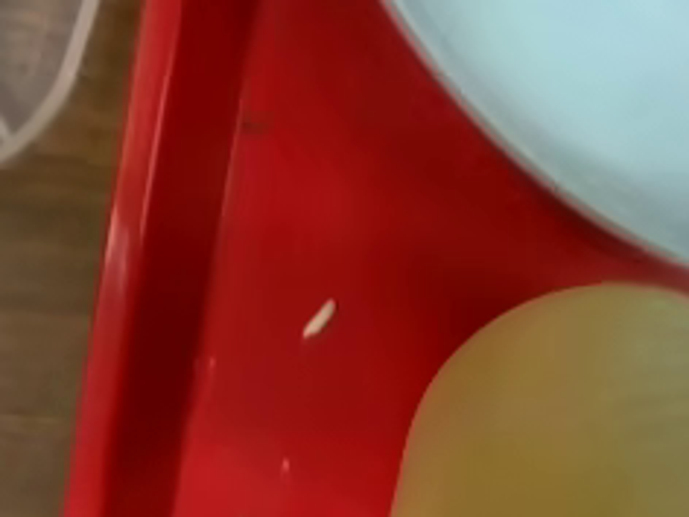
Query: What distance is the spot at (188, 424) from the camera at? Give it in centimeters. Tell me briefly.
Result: 14.5 cm, roughly.
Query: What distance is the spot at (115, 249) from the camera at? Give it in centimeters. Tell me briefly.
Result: 13.3 cm, roughly.
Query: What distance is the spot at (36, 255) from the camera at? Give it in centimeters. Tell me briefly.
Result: 14.2 cm, roughly.
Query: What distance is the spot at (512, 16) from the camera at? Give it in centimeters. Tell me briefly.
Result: 14.7 cm, roughly.
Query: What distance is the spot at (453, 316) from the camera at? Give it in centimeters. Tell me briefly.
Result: 15.2 cm, roughly.
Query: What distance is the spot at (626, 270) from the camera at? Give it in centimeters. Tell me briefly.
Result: 15.6 cm, roughly.
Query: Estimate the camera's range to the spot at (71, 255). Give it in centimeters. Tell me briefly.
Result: The spot at (71, 255) sits about 14.3 cm away.
